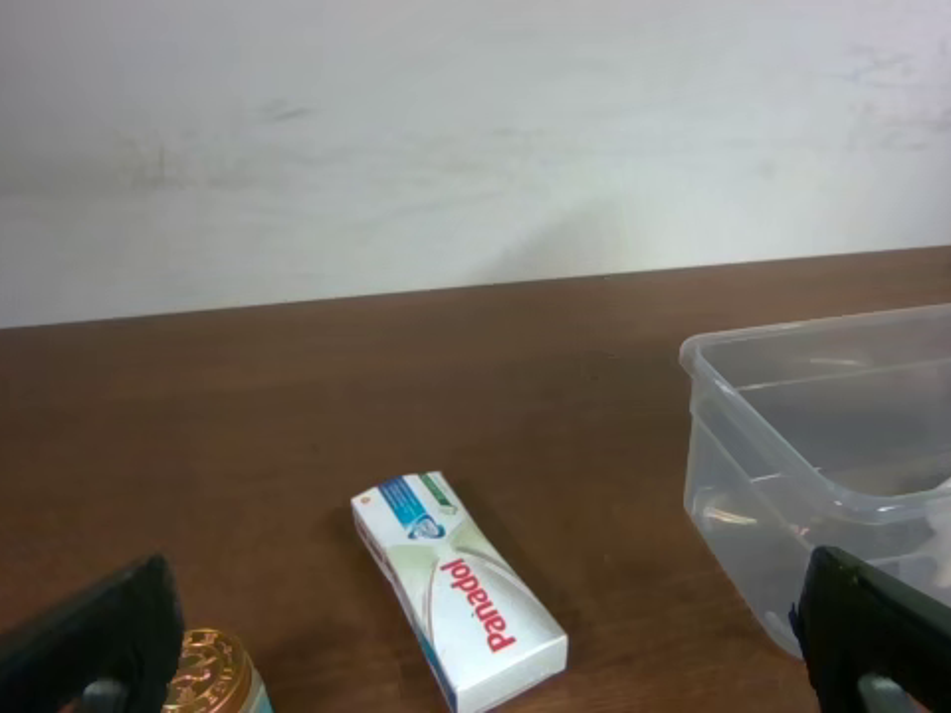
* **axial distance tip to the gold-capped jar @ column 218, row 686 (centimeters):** 7.3
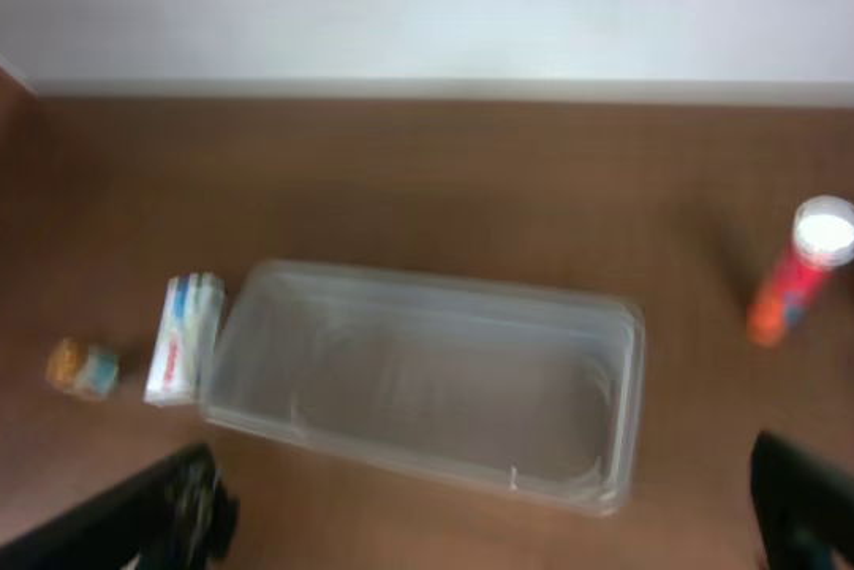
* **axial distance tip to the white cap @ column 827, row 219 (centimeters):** 22.9
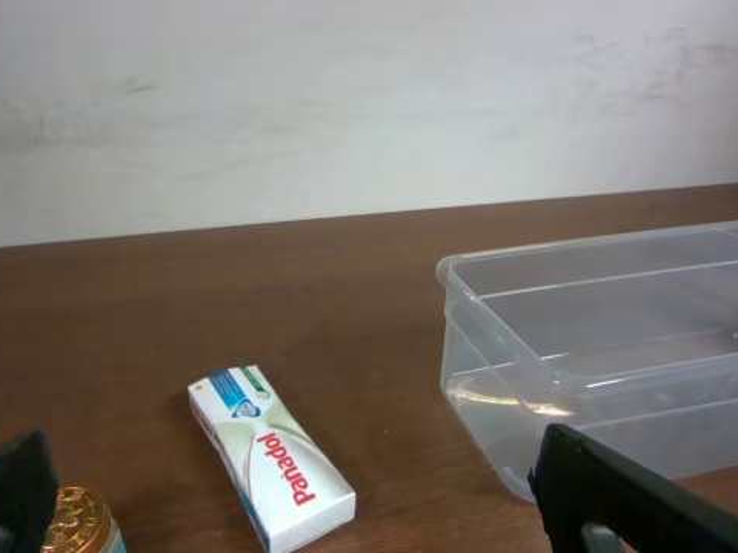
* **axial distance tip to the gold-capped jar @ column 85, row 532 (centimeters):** 7.0
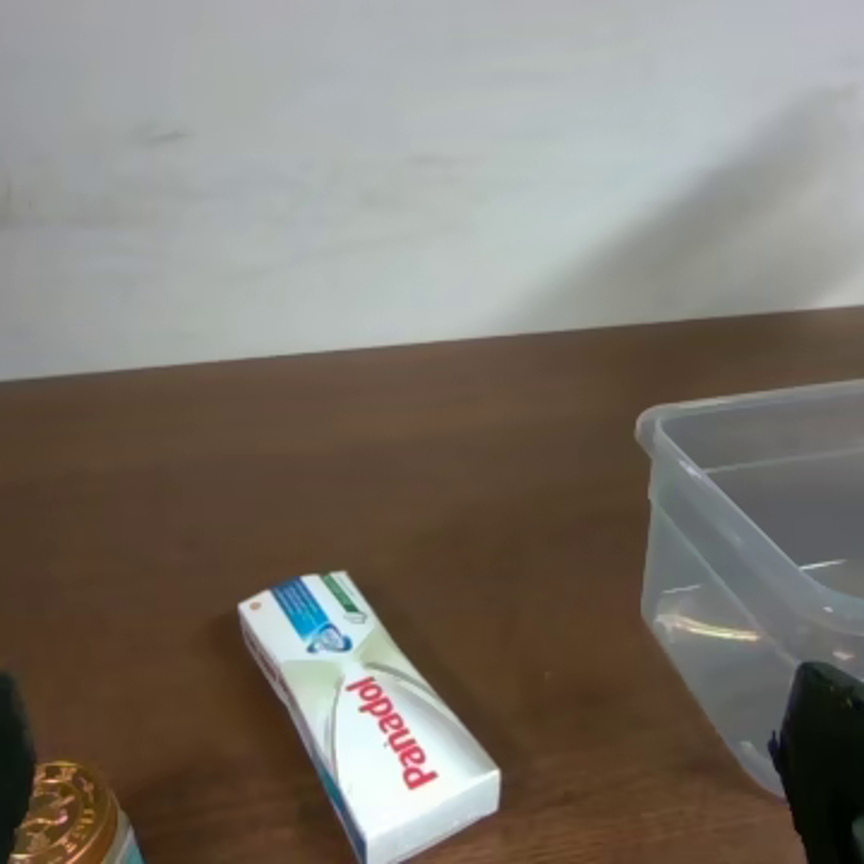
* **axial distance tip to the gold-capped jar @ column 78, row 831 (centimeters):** 7.0
